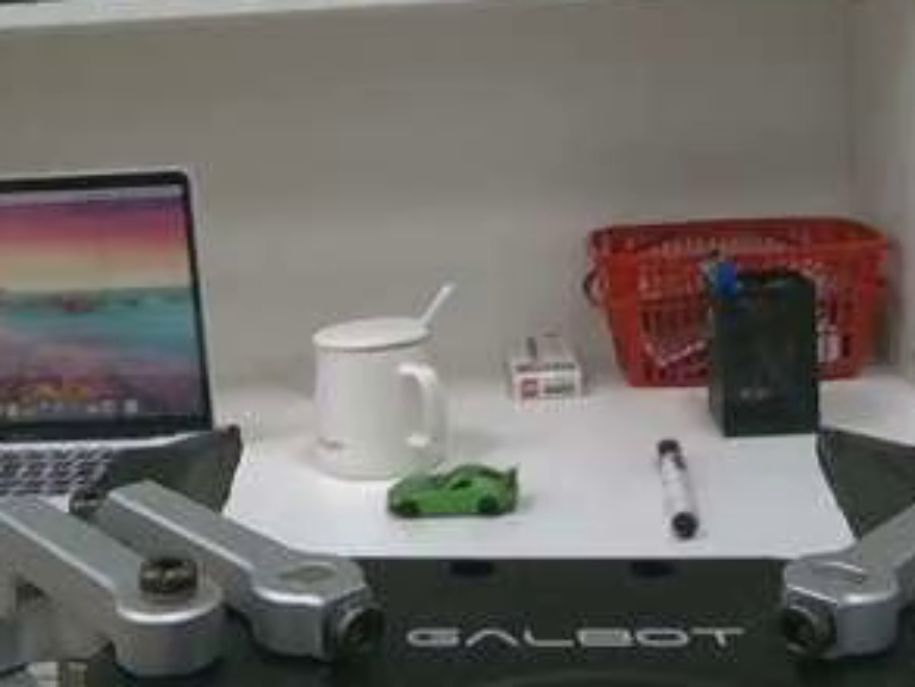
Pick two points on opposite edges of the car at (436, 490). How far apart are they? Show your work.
Physical size ≈ 8.4 cm
Endpoints: (388, 490), (519, 490)
Apparent size = 519 - 388 = 131 px
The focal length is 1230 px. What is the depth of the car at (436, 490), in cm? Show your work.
Distance = focal length * physical size / apparent size = 1230 * 8.4 / 131 = 78.9 cm
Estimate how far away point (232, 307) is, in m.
1.199
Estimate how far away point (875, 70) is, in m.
1.061
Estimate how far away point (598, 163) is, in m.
1.169
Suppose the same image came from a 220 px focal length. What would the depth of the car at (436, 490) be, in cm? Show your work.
Distance = focal length * physical size / apparent size = 220 * 8.4 / 131 = 14.1 cm
